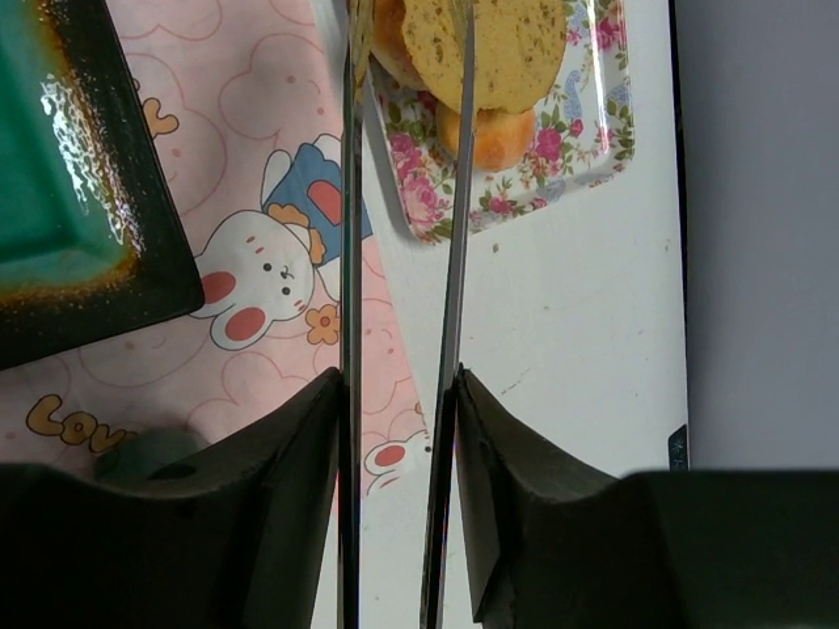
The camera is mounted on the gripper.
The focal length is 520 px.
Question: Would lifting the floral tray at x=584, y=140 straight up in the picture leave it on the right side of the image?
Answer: yes

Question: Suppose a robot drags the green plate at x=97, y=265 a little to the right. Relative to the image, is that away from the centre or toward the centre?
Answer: toward the centre

